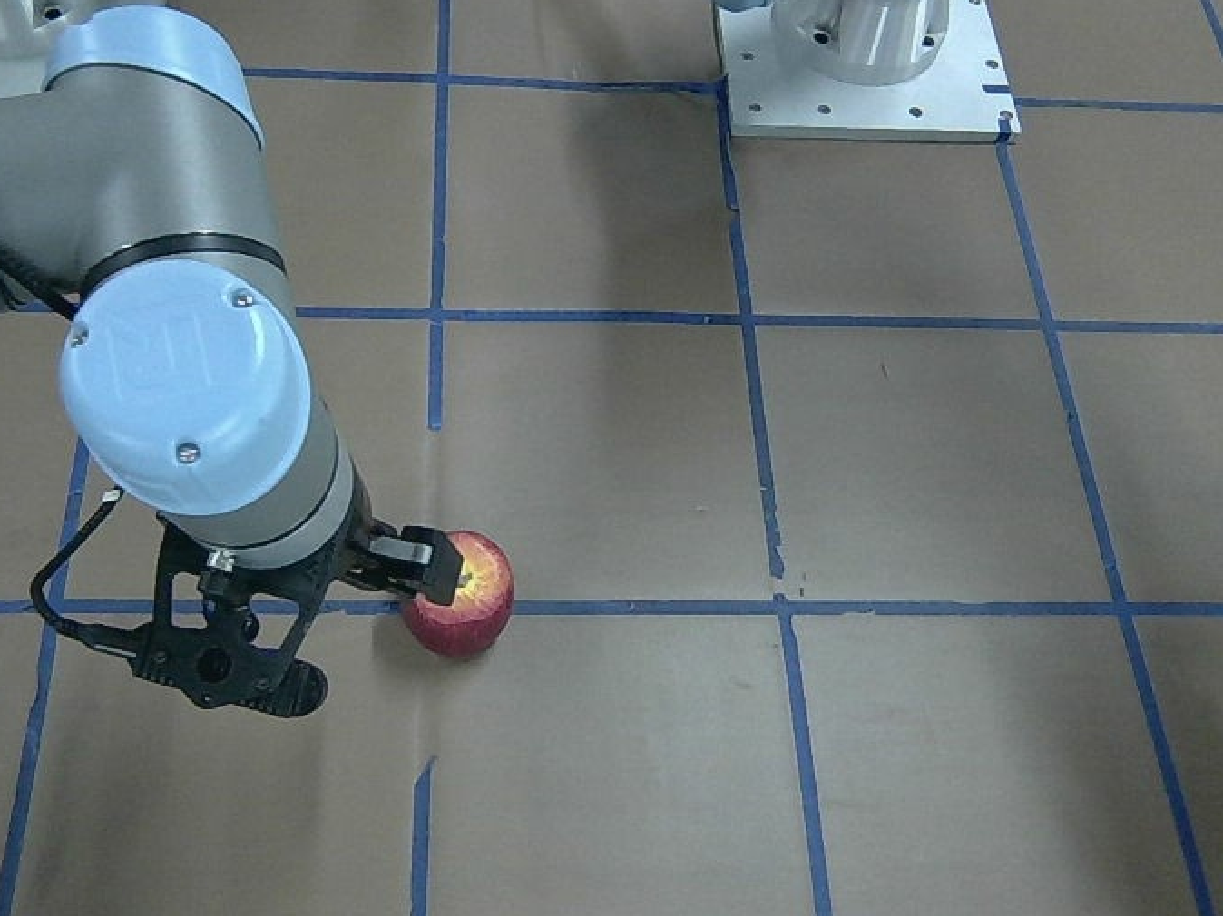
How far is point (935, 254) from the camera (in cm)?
102.7
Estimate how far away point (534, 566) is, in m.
0.87
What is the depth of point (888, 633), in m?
0.86
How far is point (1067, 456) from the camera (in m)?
0.94
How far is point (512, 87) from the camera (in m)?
1.09
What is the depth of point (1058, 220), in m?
1.04
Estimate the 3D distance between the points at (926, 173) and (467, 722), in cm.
60.7
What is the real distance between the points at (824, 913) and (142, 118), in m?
0.60
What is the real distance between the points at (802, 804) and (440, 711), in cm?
23.8
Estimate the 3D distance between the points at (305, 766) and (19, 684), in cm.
19.4
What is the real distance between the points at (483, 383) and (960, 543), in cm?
36.2
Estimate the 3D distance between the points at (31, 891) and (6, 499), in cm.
26.6
